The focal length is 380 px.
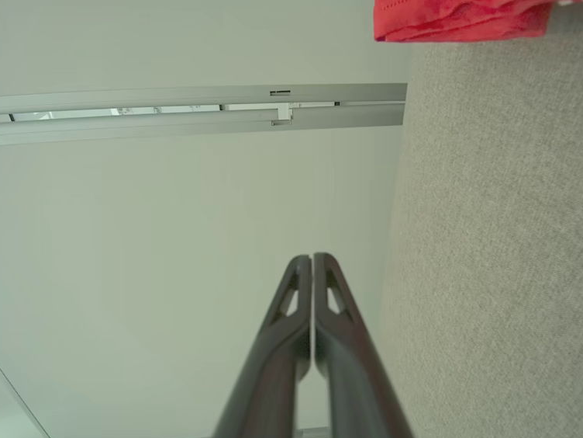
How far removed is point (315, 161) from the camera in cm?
73.4

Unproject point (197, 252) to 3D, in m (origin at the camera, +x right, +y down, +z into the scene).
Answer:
(-0.200, 0.072, 0.819)

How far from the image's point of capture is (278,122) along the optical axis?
694 millimetres

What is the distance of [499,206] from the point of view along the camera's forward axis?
8.25 inches

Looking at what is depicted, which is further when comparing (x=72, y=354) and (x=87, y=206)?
(x=72, y=354)

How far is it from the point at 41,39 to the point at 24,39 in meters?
0.03

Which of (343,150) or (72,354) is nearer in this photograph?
(343,150)

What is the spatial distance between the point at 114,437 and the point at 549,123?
134.6 centimetres

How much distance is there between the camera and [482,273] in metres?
0.23

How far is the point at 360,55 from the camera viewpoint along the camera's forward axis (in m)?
0.64

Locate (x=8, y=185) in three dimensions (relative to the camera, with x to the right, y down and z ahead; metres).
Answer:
(-0.531, -0.064, 0.721)

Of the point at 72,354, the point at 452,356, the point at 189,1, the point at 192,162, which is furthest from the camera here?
the point at 72,354

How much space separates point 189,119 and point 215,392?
75.4 centimetres

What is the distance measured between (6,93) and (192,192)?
13.69 inches

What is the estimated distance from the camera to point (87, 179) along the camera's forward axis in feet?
2.38

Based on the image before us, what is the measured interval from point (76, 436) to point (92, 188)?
0.83 m

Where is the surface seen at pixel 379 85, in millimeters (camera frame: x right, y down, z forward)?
(154, -231, 669)

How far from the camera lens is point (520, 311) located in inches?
7.63

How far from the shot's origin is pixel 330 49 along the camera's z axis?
0.64 metres

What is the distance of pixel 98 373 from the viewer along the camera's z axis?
38.63 inches

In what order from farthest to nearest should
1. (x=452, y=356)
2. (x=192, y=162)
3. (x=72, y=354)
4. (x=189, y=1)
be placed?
(x=72, y=354)
(x=192, y=162)
(x=189, y=1)
(x=452, y=356)

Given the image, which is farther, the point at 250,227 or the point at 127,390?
the point at 127,390
